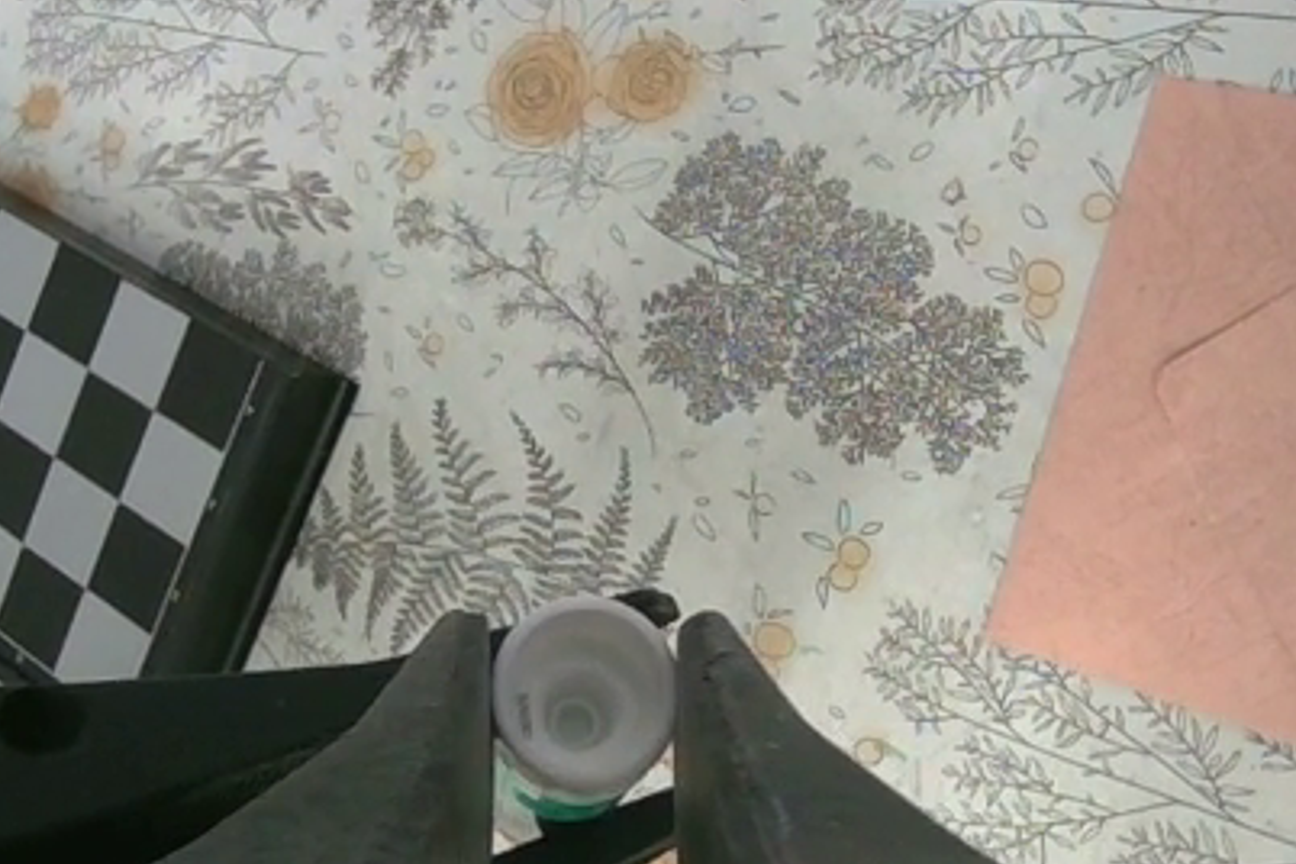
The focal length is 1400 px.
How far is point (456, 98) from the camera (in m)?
0.483
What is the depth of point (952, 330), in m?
0.406
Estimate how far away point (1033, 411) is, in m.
0.395
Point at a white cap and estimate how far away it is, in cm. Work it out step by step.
Location: (585, 665)
Endpoints: (583, 598), (583, 801)
Size in the image = 801 - 598 = 203 px
Physical size ≈ 2.1 cm
Distance from the camera = focal length × physical size / size in the image = 1400 × 2.1 / 203 = 14.5 cm
